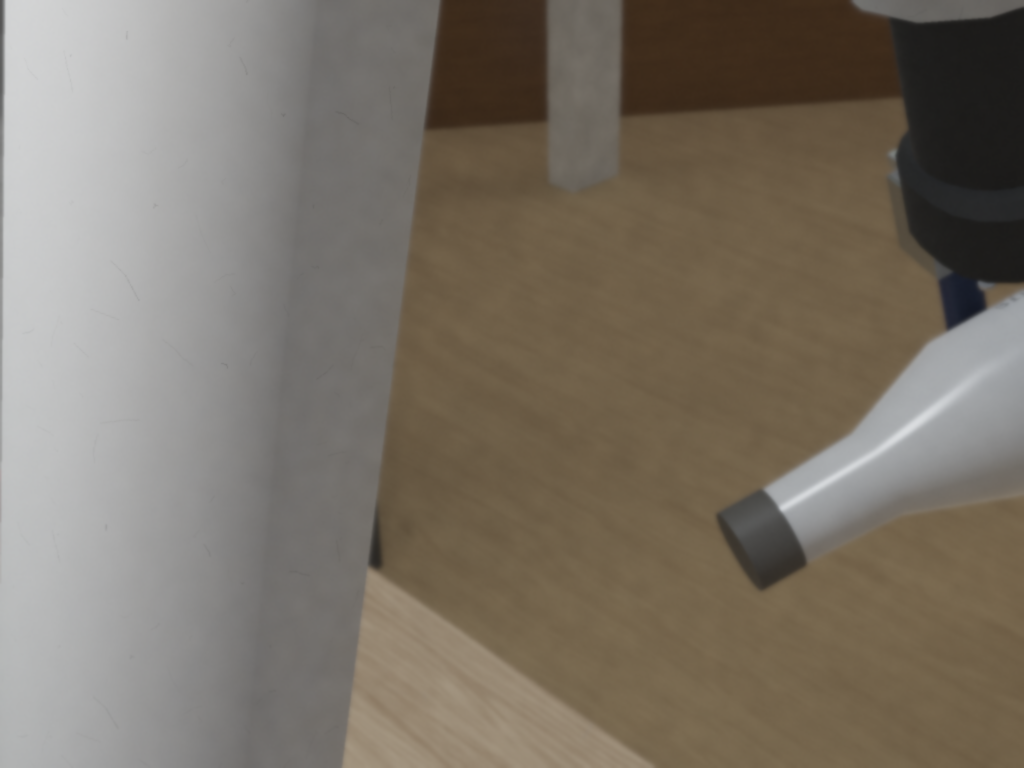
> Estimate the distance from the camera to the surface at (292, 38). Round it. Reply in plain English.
In this image, the depth of the surface at (292, 38) is roughly 23 centimetres.
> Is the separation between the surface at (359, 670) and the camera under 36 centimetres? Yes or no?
no
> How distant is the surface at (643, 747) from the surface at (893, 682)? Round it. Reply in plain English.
The straight-line distance between the surface at (893, 682) and the surface at (643, 747) is 38 centimetres.
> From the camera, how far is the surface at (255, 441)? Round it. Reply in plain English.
The distance between the lens and the surface at (255, 441) is 26 centimetres.
